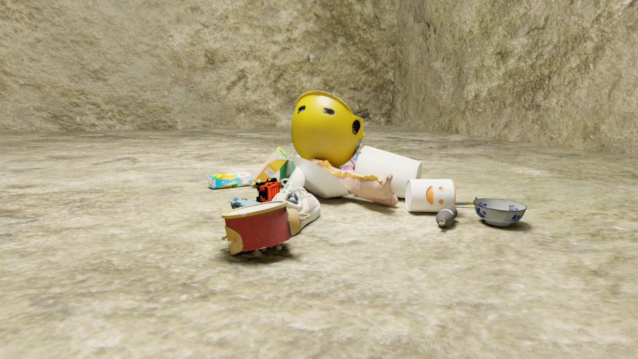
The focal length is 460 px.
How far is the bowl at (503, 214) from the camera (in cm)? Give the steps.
Edge pixels: (473, 202), (526, 208)
Physical size ≈ 12.2 cm
Apparent size = √((526 − 473)² + (208 − 202)²) = 53 px
Distance = focal length × physical size / apparent size = 460 × 12.2 / 53 = 105.9 cm
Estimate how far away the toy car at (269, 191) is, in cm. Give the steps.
Edge pixels: (268, 178), (268, 201)
Physical size ≈ 5.8 cm
Apparent size = 201 − 178 = 23 px
Distance = focal length × physical size / apparent size = 460 × 5.8 / 23 = 116.0 cm
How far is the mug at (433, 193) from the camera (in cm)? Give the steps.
Edge pixels: (404, 195), (455, 195)
Physical size ≈ 12.3 cm
Apparent size = 455 − 404 = 51 px
Distance = focal length × physical size / apparent size = 460 × 12.3 / 51 = 110.9 cm
